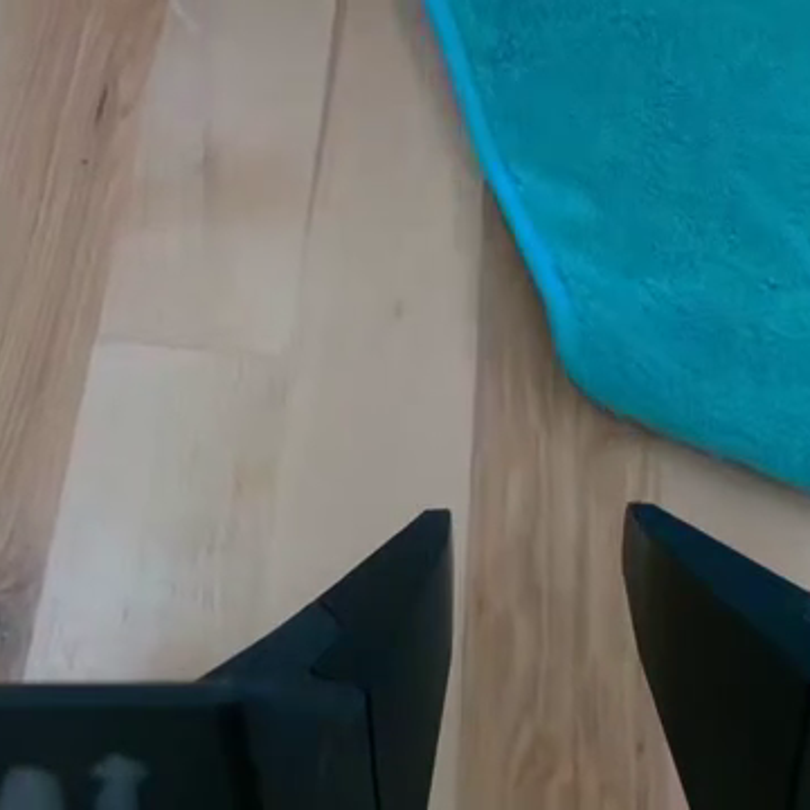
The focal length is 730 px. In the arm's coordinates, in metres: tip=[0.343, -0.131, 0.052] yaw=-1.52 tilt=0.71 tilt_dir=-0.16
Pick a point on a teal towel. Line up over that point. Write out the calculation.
Teal towel: pixel (799, 176)
Going straight down, the gripper lands at: (467, 586)
Gap right in the picture ≈ 0.097 m
Gap up in the picture ≈ 0.117 m
Picture right, in the arm's axes = (cos(yaw), sin(yaw)) = (cos(-1.52), sin(-1.52)) = (0.051, -0.999)
Picture up, in the arm's axes = (-sin(yaw), cos(yaw)) = (0.999, 0.051)
Move = gap right * picture right + gap up * picture up = 0.097 * (0.051, -0.999) + 0.117 * (0.999, 0.051) = (0.122, -0.091) m
Goal = tip + move = (0.343, -0.131) + (0.122, -0.091) = (0.465, -0.222) m
Length of the move = sqrt(0.122^2 + (-0.091)^2) = 0.152 m
Lined up to begin with (within 0.02 m)? 0.152 >= 0.02, so no
